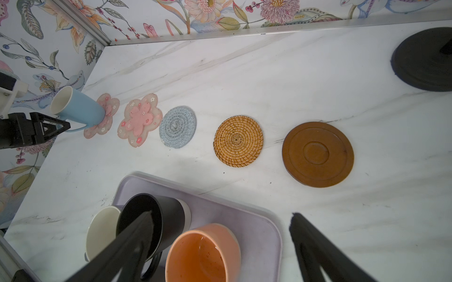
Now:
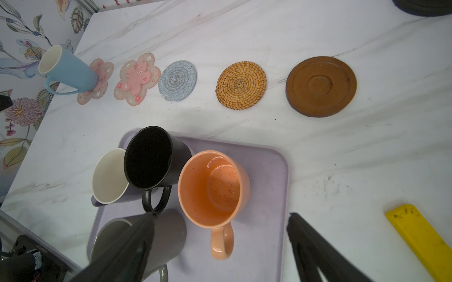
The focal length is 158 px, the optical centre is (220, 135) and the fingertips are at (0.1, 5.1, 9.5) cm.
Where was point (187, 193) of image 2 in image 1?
[175, 271]
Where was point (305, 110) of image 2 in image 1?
[301, 179]
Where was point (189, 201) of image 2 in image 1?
[176, 278]
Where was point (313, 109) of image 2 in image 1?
[309, 178]
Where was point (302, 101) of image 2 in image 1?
[298, 168]
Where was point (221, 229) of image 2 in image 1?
out of view
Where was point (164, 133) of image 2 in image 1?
[156, 203]
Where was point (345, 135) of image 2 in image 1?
[341, 211]
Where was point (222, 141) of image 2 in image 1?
[216, 201]
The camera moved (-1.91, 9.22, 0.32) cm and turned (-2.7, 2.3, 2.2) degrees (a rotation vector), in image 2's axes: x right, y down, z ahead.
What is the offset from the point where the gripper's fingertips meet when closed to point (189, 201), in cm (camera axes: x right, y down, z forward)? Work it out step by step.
Same point in image 1: (176, 278)
Lens distortion: small
Without the rotation = (176, 278) rotated by (2.7, -2.3, -2.2) degrees = (176, 268)
Parallax in y = 268 − 201 = 67 px
Pixels from centre = 268 − 135 = 133 px
Depth = (focal length × move down − pixels from centre × move ahead) ÷ parallax = (158 × 9.22 − 133 × 0.32) ÷ 67 = (1456.76 − 42.56) ÷ 67 = 1414.2 ÷ 67 = 21.1 cm
Right of the camera ≈ -4.2 cm
Down from the camera ≈ 8.3 cm
From the fingertips = (right, down, depth) − fingertips = (-4.2, 8.3, 21.1) − (0.1, 5.1, 9.5) = (-4.3, 3.2, 11.6) cm
If I closed now, would that point be between the fingertips? no
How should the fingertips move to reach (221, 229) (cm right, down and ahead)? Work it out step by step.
Same point in image 1: out of view, so can't triangulate
Depth by eye ≈ 19.4 cm
Right of the camera ≈ 0.0 cm
Down from the camera ≈ 10.8 cm
From the fingertips = (right, down, depth) − fingertips = (0.0, 10.8, 19.4) − (0.1, 5.1, 9.5) = (-0.1, 5.7, 9.9) cm
If I closed now, would that point be between the fingertips? no
